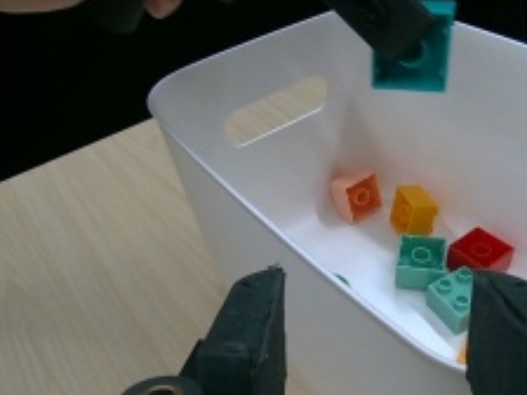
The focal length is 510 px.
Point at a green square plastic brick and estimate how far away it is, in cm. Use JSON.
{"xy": [450, 292], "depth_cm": 32.3}
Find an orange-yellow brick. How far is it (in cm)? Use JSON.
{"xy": [415, 208], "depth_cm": 36.3}
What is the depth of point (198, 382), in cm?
7.2
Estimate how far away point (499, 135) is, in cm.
30.9
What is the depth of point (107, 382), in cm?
32.5
